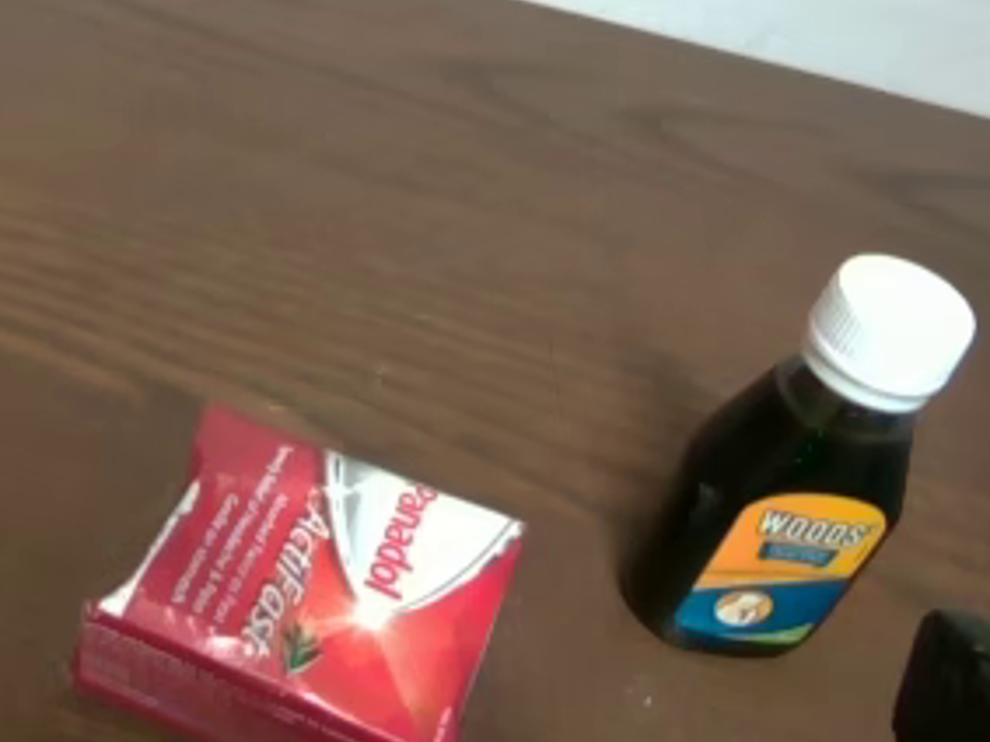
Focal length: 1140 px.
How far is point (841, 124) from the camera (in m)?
0.551
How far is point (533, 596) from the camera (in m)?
0.302
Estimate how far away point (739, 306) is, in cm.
42.0
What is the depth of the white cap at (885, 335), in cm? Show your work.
True size ≈ 3.2 cm
Opposite edges: (848, 398), (924, 272)
Size in pixels = √((924 - 848)² + (398 - 272)²) = 147 px
Depth = focal length × true size / size in pixels = 1140 × 3.2 / 147 = 24.8 cm
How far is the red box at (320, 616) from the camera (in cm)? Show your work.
True size ≈ 7.4 cm
Opposite edges: (156, 546), (471, 681)
Size in pixels = √((471 - 156)² + (681 - 546)²) = 343 px
Depth = focal length × true size / size in pixels = 1140 × 7.4 / 343 = 24.6 cm
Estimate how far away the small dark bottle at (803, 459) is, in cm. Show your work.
True size ≈ 4.7 cm
Opposite edges: (721, 407), (898, 520)
Size in pixels = √((898 - 721)² + (520 - 407)²) = 210 px
Depth = focal length × true size / size in pixels = 1140 × 4.7 / 210 = 25.5 cm
